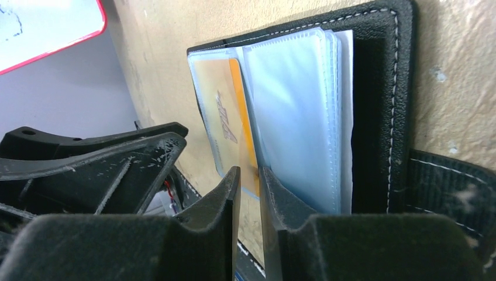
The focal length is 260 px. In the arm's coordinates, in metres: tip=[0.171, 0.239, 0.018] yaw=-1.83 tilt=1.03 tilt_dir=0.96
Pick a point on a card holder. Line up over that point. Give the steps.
Card holder: at (379, 20)
Spot straight below the gripper: (255, 168)
Error right in the image ≈ 0.055 m
Error up in the image ≈ 0.087 m
Image right, in the arm's axes = (cos(yaw), sin(yaw)) = (cos(-1.83), sin(-1.83)) = (-0.256, -0.967)
Image up, in the arm's axes = (-sin(yaw), cos(yaw)) = (0.967, -0.256)
Move = error right × image right + error up × image up = 0.055 × (-0.256, -0.967) + 0.087 × (0.967, -0.256) = (0.070, -0.075) m
Target = tip + move = (0.171, 0.239) + (0.070, -0.075) = (0.241, 0.164) m
Distance to move = √(0.070² + (-0.075)²) = 0.103 m
Lined up to begin with (within 0.02 m)? 0.103 ≥ 0.02, so no
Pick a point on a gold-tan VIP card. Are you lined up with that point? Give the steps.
Gold-tan VIP card: at (217, 78)
Spot straight below the gripper: (255, 168)
Error right in the image ≈ -0.033 m
Error up in the image ≈ 0.046 m
Image right, in the arm's axes = (cos(yaw), sin(yaw)) = (cos(-1.83), sin(-1.83)) = (-0.256, -0.967)
Image up, in the arm's axes = (-sin(yaw), cos(yaw)) = (0.967, -0.256)
Move = error right × image right + error up × image up = -0.033 × (-0.256, -0.967) + 0.046 × (0.967, -0.256) = (0.053, 0.020) m
Target = tip + move = (0.171, 0.239) + (0.053, 0.020) = (0.224, 0.259) m
Distance to move = √(0.053² + 0.020²) = 0.057 m
Lined up (within 0.02 m)? 0.057 ≥ 0.02, so no
